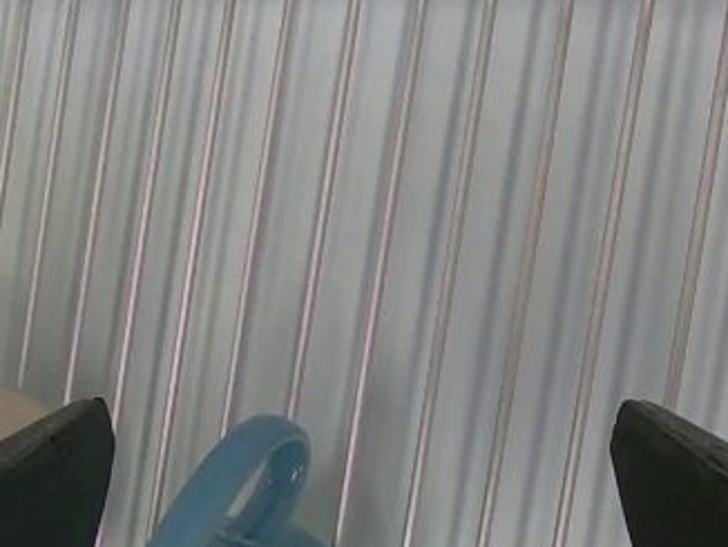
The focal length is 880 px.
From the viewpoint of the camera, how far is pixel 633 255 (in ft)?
0.963

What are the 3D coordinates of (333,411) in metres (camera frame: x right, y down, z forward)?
(-0.011, 0.053, 0.330)

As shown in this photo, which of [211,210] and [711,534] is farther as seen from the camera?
[211,210]

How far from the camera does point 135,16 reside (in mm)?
379

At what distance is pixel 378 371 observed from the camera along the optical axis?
1.063 ft

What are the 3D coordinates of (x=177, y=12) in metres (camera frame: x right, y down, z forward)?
(-0.072, -0.100, 0.342)

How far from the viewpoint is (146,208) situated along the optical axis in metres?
0.365

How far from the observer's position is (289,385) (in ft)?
1.101

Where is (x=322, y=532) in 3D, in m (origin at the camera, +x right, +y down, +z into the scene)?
(-0.016, 0.099, 0.327)

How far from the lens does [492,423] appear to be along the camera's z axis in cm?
30.7

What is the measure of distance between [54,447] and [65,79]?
0.968 feet

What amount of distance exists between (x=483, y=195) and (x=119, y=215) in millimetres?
159

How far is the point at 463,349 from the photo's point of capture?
313 mm

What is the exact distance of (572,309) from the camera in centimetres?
29.9

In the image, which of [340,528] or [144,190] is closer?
[340,528]

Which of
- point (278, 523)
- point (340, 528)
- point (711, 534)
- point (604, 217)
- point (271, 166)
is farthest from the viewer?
point (271, 166)

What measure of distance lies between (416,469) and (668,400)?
0.299 ft

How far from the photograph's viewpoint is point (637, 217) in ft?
0.965

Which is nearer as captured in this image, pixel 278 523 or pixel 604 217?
pixel 278 523

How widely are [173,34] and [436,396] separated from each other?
0.172 metres

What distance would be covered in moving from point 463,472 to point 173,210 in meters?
0.160

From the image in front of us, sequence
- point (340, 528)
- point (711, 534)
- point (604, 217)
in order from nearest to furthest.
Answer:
point (711, 534), point (604, 217), point (340, 528)

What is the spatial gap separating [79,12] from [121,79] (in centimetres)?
4.1
